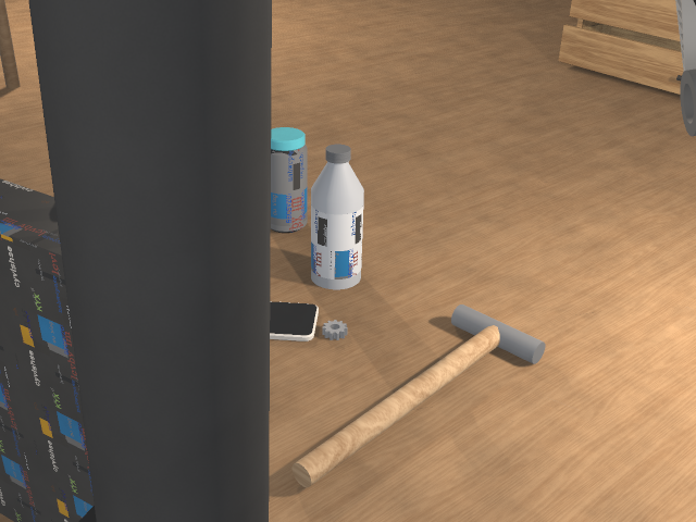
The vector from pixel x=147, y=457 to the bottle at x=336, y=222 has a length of 692 mm.
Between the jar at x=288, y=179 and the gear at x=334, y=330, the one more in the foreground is the gear.
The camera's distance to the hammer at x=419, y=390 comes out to 817 mm.
